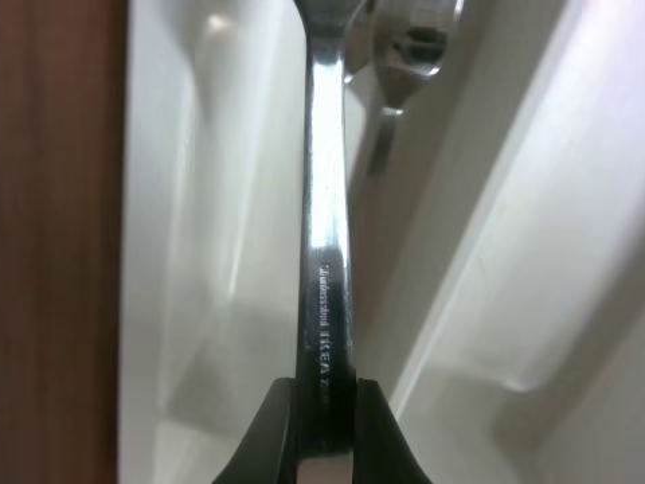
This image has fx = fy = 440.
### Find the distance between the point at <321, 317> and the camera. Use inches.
3.6 inches

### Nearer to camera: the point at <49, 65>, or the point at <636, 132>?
the point at <636, 132>

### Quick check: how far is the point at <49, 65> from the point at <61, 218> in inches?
3.1 inches

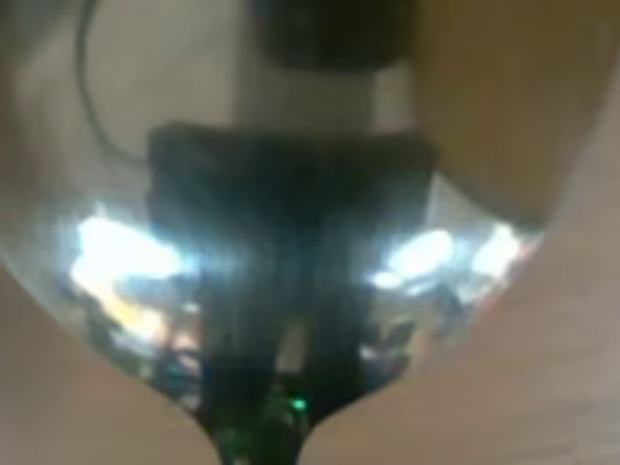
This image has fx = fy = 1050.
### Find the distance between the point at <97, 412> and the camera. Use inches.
8.2 inches

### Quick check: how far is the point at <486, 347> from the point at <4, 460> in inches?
4.0 inches

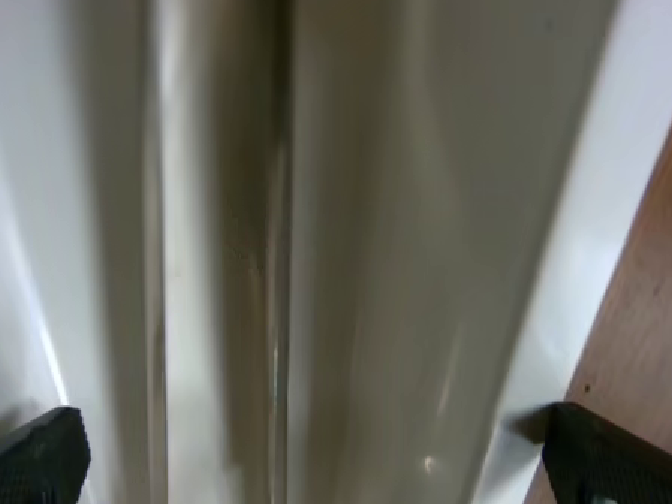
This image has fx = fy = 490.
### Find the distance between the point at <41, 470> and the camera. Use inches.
3.1 inches

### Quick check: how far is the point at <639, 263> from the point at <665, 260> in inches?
0.5 inches

